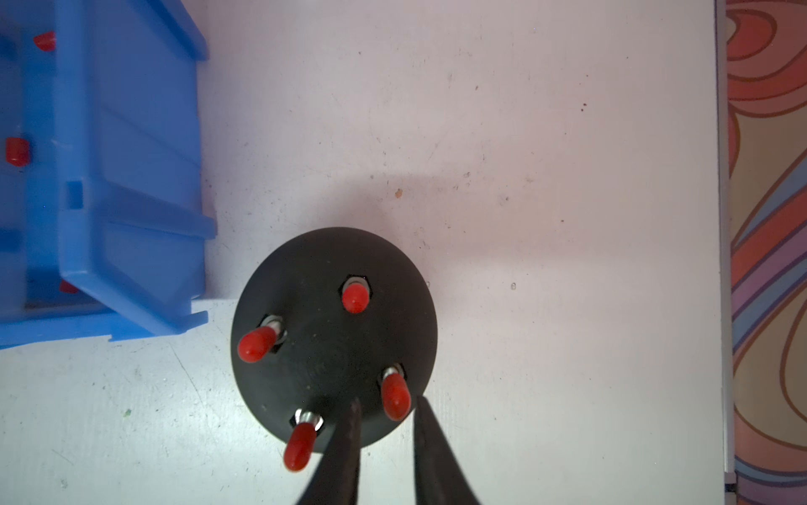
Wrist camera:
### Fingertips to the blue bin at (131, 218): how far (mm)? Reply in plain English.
Measured from the fingertips, the blue bin at (131, 218) is 154 mm away.

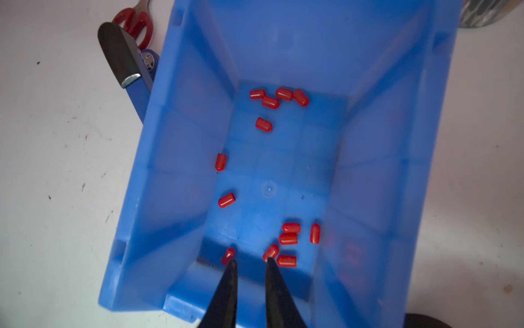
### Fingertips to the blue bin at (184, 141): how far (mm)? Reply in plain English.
Measured from the fingertips, the blue bin at (184, 141) is 102 mm away.

